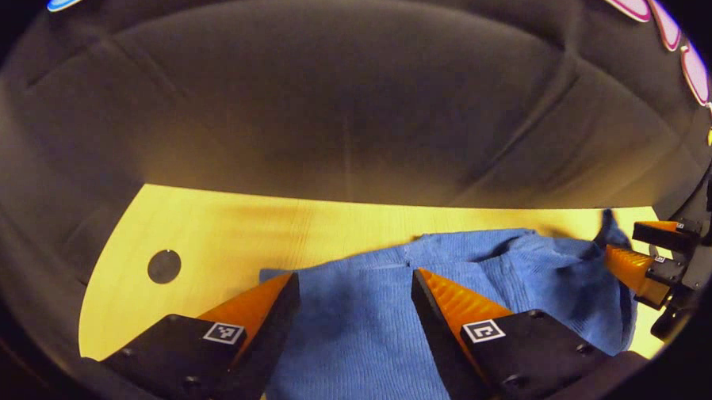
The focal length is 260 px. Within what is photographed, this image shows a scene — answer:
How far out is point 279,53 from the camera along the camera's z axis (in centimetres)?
13.7

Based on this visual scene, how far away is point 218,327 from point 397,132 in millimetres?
197

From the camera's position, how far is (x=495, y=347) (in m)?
0.063

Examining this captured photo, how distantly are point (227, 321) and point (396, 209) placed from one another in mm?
276

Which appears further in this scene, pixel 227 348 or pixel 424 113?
pixel 424 113

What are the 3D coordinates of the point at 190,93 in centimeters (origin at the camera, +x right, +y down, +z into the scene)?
(-13.7, -9.8, 15.9)

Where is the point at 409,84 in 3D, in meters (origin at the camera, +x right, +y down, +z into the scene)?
(0.038, -0.092, 0.158)

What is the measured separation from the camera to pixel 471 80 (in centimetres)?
14.3

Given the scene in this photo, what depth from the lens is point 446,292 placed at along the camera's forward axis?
12.0cm

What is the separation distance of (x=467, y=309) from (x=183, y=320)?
4.87 inches

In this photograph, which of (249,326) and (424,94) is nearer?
(249,326)

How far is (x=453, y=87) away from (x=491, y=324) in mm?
163

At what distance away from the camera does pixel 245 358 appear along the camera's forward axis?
0.065 m

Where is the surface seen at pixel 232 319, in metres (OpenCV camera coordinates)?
(-0.053, 0.060, 0.090)

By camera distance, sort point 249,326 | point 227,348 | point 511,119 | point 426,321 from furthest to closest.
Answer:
point 511,119 → point 426,321 → point 249,326 → point 227,348

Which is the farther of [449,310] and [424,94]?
[424,94]

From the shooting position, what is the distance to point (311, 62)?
145mm

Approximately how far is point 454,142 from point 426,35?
0.369 feet

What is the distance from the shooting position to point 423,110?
0.178 m

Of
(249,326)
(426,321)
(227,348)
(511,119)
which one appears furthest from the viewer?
(511,119)

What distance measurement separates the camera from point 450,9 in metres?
0.096

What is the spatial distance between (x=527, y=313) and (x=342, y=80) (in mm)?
188

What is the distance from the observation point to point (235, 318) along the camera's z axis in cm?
9.1
